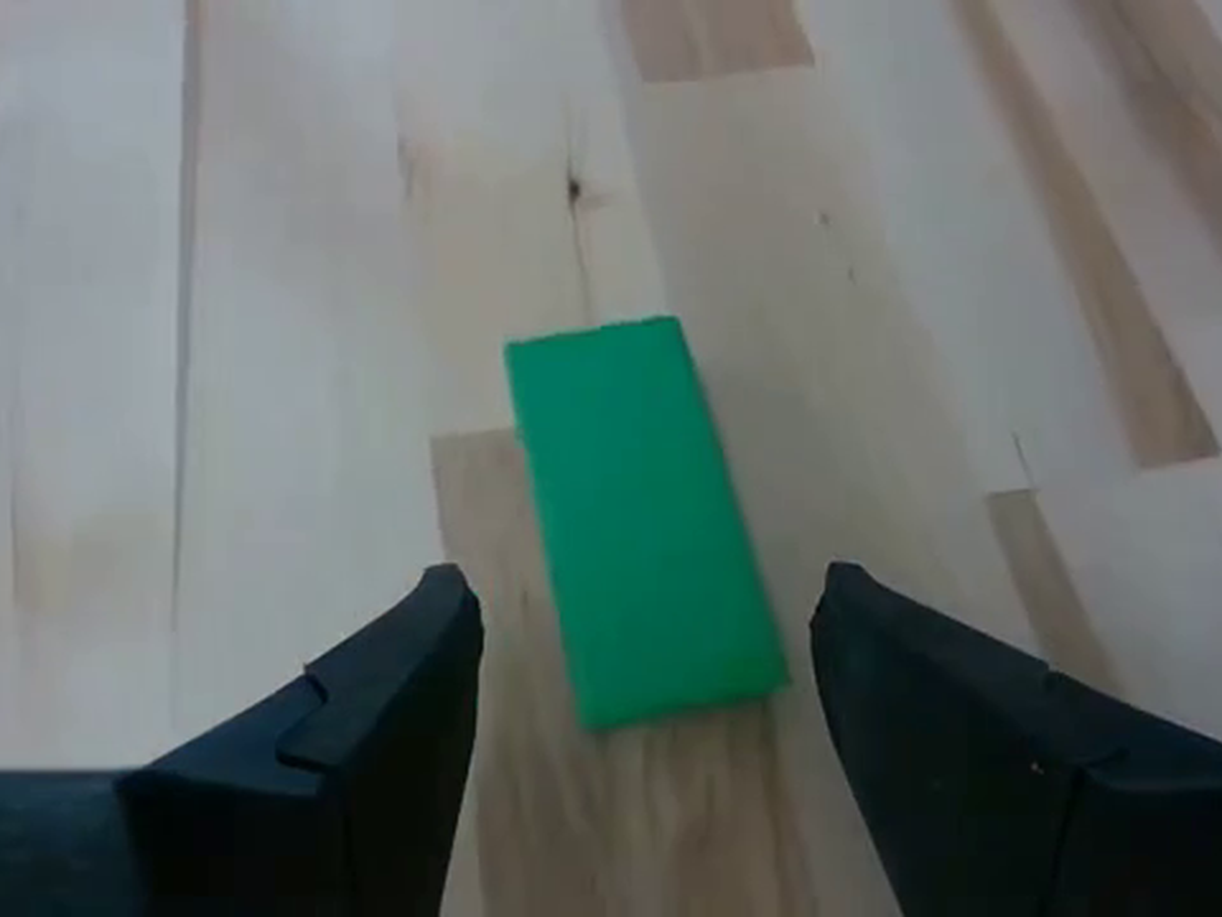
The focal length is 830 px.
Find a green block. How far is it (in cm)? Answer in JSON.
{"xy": [670, 638], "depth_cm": 11.5}
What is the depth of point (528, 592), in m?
0.13
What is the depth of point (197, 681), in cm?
12.6
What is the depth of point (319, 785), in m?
0.06
